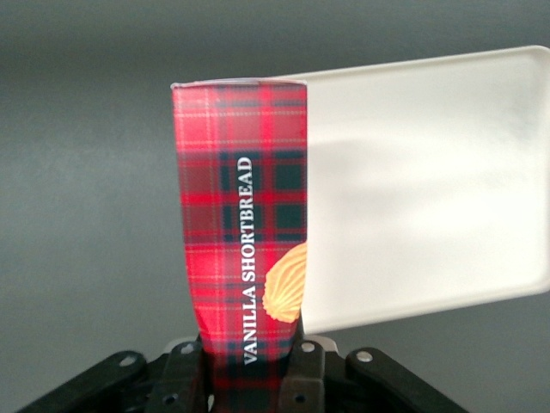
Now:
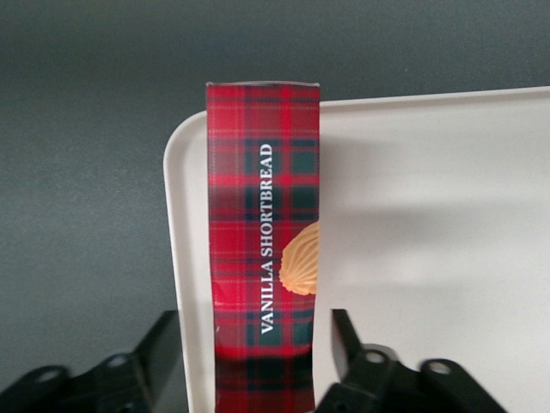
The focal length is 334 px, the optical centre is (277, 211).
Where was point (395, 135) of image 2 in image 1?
[347, 93]
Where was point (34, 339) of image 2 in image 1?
[121, 239]
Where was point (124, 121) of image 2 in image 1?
[167, 93]
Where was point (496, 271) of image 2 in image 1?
[417, 181]
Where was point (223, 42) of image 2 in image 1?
[229, 36]
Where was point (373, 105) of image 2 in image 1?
[331, 74]
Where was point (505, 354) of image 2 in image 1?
[424, 235]
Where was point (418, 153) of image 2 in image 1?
[362, 105]
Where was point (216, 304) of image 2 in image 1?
moved
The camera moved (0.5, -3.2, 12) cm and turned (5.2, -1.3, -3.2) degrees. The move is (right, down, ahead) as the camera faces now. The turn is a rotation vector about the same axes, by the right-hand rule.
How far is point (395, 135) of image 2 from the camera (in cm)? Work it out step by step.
In image 1: (347, 93)
Lens distortion: small
Corrected for the turn = (347, 93) rotated by (-5.2, 1.3, 3.2) degrees = (358, 130)
Shift in x = 358 − 395 = -37 px
Pixels from centre = 358 − 277 = 81 px
Depth = (focal length × move right − pixels from centre × move ahead) / shift = (334 × 0.5 − 81 × 12) / (-37) = (167 − 972) / (-37) = -805 / (-37) = 21.8 cm
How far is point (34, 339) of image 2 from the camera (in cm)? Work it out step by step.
In image 1: (121, 239)
Lens distortion: small
Corrected for the turn = (121, 239) rotated by (-5.2, 1.3, 3.2) degrees = (126, 261)
Shift in x = 126 − 34 = 92 px
Pixels from centre = 126 − 277 = -151 px
Depth = (focal length × move right − pixels from centre × move ahead) / shift = (334 × 0.5 − (-151) × 12) / 92 = (167 − (-1812)) / 92 = 1979 / 92 = 21.5 cm
